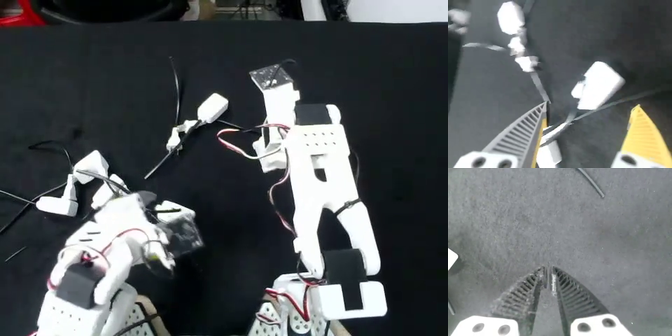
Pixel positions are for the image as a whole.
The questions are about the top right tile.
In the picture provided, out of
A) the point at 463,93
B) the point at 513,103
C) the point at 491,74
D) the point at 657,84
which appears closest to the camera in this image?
the point at 657,84

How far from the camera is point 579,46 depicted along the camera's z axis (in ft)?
0.733

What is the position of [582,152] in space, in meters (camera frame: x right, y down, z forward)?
(0.033, 0.090, 0.203)

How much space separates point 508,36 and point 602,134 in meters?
0.255

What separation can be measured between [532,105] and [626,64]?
157 millimetres

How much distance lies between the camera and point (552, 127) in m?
0.235

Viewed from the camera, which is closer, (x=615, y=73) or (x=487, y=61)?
(x=615, y=73)

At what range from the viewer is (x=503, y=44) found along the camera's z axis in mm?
334

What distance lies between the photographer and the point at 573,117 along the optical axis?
21.6 centimetres

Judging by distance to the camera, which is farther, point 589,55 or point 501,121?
point 501,121

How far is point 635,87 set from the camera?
17.5 cm

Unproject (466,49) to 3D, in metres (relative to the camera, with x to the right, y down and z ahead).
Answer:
(-0.244, -0.091, 0.436)

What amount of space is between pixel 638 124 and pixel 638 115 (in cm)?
1.0

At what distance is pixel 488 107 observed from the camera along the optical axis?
0.341m

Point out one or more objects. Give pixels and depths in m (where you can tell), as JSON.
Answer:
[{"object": "cable", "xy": [540, 87]}, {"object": "white block", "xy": [599, 85], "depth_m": 0.186}]

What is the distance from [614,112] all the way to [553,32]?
15.3 centimetres

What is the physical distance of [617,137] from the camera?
0.180 metres

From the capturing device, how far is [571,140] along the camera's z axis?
0.214 meters
